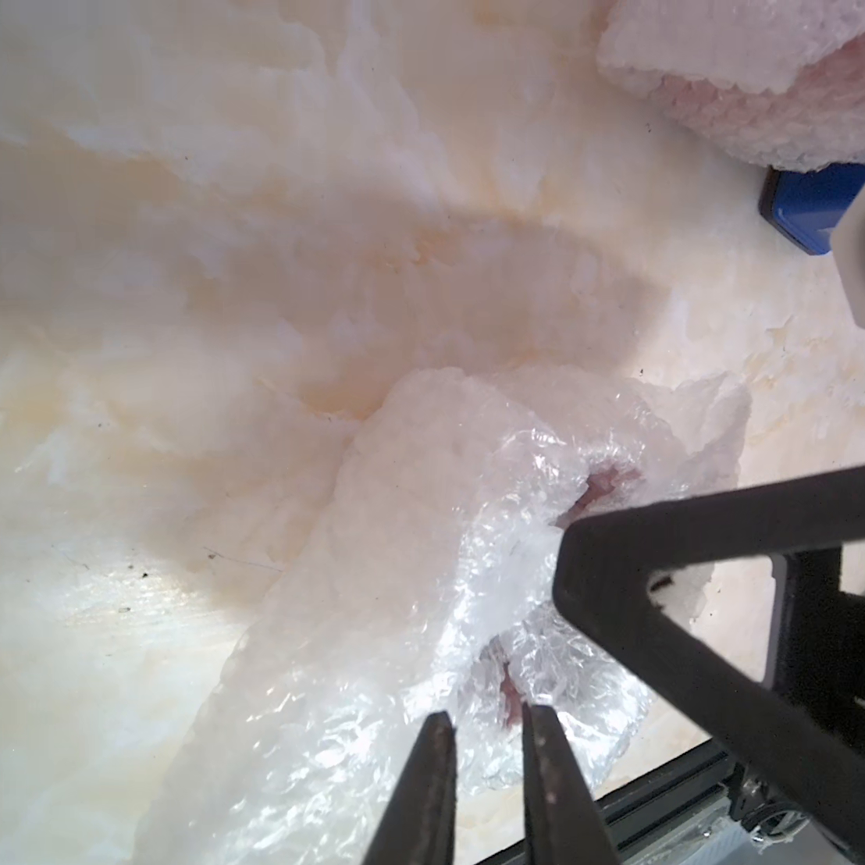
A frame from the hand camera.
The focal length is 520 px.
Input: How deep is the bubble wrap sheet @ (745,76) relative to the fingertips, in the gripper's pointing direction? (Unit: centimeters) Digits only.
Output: 11.1
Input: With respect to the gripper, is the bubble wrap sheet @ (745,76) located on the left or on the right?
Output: right
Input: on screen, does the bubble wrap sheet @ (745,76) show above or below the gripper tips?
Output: above
